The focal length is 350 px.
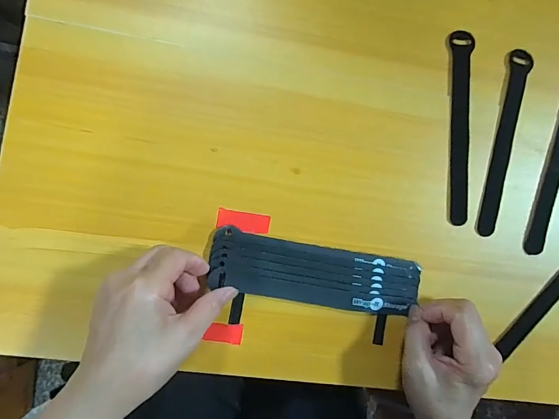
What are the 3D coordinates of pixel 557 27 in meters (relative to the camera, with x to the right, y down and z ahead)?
(0.295, -0.193, 0.356)

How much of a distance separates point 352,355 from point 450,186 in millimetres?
192

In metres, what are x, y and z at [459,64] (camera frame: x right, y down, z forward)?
(0.186, -0.149, 0.352)

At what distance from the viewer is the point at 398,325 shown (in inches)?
13.25

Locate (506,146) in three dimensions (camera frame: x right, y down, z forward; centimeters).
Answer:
(23.6, -6.5, 35.2)

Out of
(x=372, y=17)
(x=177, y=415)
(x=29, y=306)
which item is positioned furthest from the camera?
(x=177, y=415)

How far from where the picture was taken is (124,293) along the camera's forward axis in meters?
0.252

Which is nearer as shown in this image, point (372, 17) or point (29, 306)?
point (29, 306)

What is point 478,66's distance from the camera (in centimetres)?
35.1

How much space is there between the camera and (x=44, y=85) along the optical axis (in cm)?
33.7

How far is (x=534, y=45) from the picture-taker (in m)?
0.357

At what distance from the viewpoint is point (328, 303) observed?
1.091 ft

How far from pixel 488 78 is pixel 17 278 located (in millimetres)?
483

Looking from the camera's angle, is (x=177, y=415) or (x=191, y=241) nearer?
(x=191, y=241)

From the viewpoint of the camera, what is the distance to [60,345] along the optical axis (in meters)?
0.327

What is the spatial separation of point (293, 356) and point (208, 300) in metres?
0.107

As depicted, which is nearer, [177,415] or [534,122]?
[534,122]

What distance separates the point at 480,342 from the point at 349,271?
0.121 metres

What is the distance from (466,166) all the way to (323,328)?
216 millimetres

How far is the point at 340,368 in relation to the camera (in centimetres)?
33.4

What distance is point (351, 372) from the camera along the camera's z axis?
1.092 ft

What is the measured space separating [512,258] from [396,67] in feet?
0.748

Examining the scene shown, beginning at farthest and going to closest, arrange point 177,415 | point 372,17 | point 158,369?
1. point 177,415
2. point 372,17
3. point 158,369
